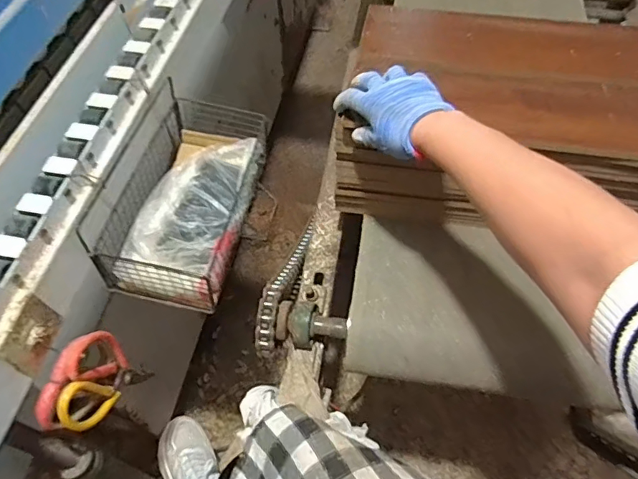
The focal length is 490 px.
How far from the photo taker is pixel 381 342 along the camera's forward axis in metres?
0.63

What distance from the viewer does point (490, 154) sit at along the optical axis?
0.41 meters

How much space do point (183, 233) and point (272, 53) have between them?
3.558 feet

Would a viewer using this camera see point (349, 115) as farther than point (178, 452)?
No

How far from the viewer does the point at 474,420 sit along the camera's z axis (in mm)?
1234

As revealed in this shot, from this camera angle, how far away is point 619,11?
1163 mm

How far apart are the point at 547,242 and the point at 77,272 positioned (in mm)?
459

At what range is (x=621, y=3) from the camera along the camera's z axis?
1156mm

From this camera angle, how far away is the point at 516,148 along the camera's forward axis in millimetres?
411

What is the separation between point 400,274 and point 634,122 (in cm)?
33.2

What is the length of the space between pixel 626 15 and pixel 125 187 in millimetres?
1226

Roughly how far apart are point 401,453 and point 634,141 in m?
0.91

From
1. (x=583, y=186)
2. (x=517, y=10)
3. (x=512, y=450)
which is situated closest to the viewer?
(x=583, y=186)

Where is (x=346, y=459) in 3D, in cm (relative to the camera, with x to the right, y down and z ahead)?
(2.9, 23.3, 51.4)

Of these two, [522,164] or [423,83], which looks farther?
[423,83]

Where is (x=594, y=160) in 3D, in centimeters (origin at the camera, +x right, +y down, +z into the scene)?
(32.5, -9.2, 57.2)

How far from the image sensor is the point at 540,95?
58.6cm

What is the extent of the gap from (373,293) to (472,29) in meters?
0.39

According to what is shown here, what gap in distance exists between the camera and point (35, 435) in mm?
519

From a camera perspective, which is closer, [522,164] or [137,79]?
[522,164]

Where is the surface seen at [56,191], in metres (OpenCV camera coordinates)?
(-0.260, -0.048, 0.483)

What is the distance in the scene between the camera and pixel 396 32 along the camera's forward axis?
0.68m

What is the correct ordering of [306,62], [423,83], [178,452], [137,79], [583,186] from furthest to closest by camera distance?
[306,62] > [178,452] > [137,79] > [423,83] > [583,186]
